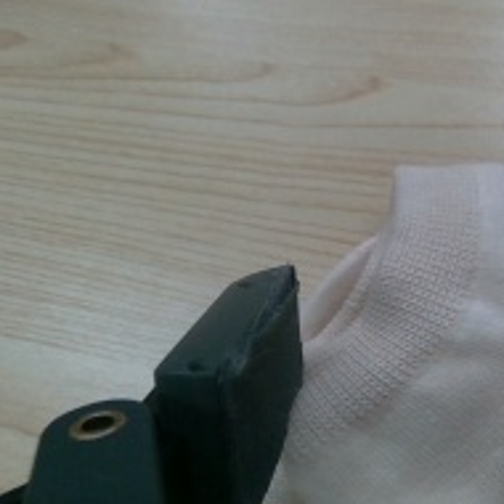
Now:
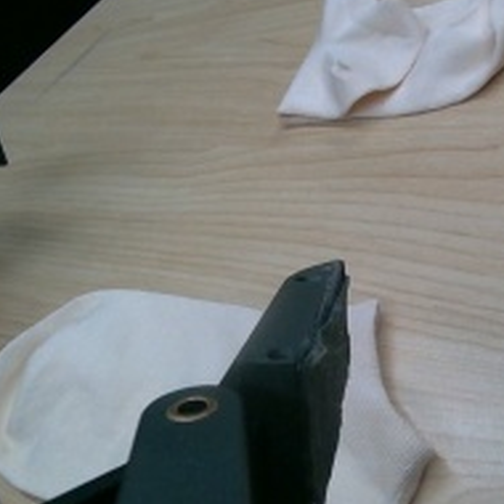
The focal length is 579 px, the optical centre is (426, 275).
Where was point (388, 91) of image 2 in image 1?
out of view
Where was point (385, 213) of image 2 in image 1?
out of view
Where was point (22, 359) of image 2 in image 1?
out of view
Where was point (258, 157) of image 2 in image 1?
out of view
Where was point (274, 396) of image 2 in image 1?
on the gripper
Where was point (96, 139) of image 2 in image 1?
out of view
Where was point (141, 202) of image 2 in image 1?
out of view
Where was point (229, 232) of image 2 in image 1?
out of view
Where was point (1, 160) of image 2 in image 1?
out of view
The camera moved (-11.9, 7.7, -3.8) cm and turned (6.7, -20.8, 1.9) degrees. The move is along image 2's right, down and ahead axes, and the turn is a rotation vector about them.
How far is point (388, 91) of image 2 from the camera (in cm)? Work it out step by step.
Same point in image 1: out of view, so can't triangulate
Estimated depth ≈ 26.0 cm
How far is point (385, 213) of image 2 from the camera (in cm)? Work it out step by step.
Same point in image 1: out of view, so can't triangulate
Estimated depth ≈ 21.9 cm
